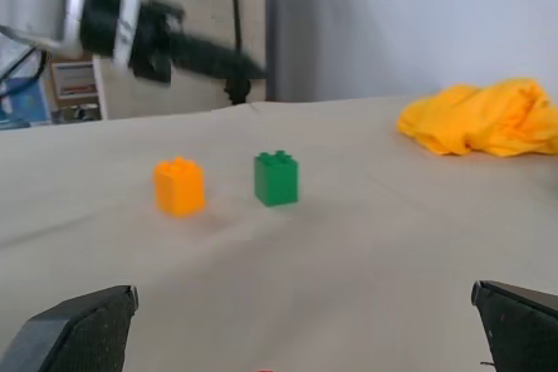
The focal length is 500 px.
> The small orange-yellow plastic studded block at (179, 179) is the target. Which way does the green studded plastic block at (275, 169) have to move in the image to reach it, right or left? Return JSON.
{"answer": "left"}
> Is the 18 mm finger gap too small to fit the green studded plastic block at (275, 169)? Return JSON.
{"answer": true}
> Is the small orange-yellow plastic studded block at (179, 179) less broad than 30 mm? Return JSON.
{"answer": false}
